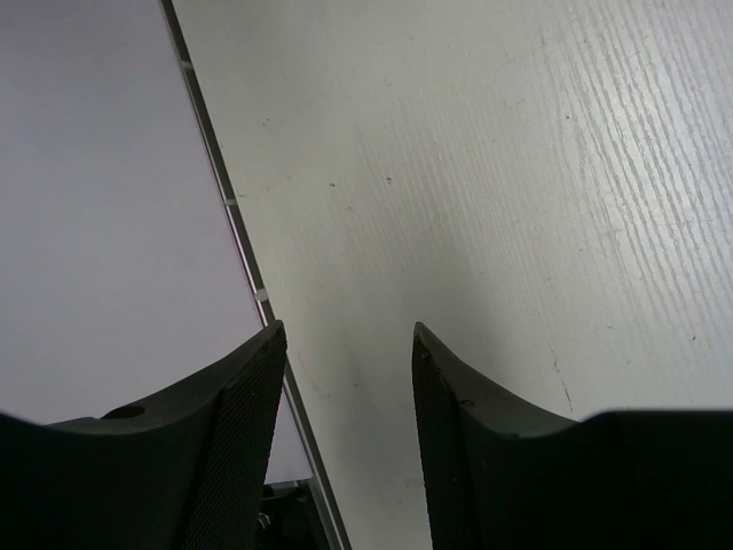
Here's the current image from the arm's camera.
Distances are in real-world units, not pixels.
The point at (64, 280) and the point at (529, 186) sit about 35.3 centimeters from each other.
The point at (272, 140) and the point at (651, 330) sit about 23.4 centimeters from each other.
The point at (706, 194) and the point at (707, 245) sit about 2.3 centimeters from each other.
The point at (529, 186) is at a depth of 22.7 centimeters.
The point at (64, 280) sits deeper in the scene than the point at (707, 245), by 15.3 centimeters.
